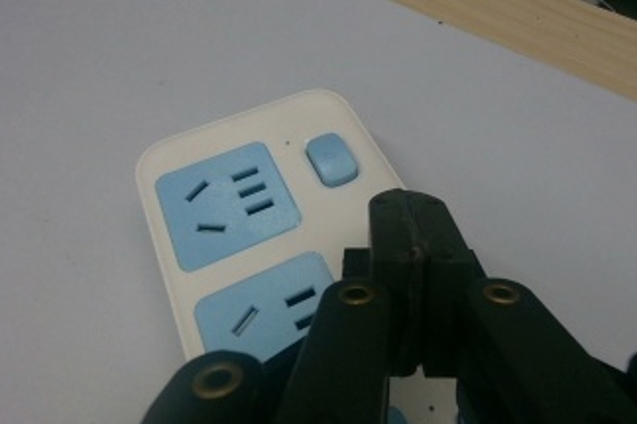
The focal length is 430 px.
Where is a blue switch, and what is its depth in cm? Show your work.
Position in the image: (329, 154)
Opposite edges: (314, 168), (348, 151)
Size in the image = √((348 − 314)² + (168 − 151)²) = 38 px
Real size ≈ 1.1 cm
Depth = focal length × real size ÷ size in the image = 430 × 1.1 ÷ 38 = 12.4 cm
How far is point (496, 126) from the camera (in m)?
0.177
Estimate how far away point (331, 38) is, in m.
0.206
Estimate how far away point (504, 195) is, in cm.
15.9
